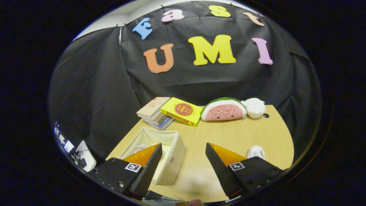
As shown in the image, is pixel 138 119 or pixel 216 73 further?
pixel 138 119

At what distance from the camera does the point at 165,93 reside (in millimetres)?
910

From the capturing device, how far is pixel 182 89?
0.833 metres

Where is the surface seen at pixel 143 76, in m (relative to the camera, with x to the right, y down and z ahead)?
(-0.448, -0.341, 0.862)

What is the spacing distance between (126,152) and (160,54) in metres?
0.872

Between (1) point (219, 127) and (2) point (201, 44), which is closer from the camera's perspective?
(1) point (219, 127)

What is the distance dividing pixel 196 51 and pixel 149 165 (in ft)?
2.642

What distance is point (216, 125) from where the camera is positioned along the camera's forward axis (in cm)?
52.9

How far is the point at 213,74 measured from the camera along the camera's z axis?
2.263ft

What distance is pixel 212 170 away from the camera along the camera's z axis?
27.8cm

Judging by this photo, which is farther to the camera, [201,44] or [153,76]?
[153,76]

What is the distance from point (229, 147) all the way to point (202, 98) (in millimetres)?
550

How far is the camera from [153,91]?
0.931 metres

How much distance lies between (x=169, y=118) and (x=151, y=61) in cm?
64.7

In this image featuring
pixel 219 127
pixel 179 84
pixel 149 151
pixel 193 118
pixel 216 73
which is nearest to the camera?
pixel 149 151

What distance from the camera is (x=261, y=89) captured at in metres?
0.611

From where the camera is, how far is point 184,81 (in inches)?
31.26

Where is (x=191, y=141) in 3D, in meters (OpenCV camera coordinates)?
(0.031, 0.226, 0.457)

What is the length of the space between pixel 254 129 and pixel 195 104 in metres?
0.579

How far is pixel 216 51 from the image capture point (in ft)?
1.913

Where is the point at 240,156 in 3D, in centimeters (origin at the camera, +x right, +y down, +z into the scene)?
(7.1, 7.8, 8.3)

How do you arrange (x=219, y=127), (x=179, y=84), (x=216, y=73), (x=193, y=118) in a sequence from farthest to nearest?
1. (x=179, y=84)
2. (x=216, y=73)
3. (x=193, y=118)
4. (x=219, y=127)

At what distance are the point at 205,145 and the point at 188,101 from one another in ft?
1.766
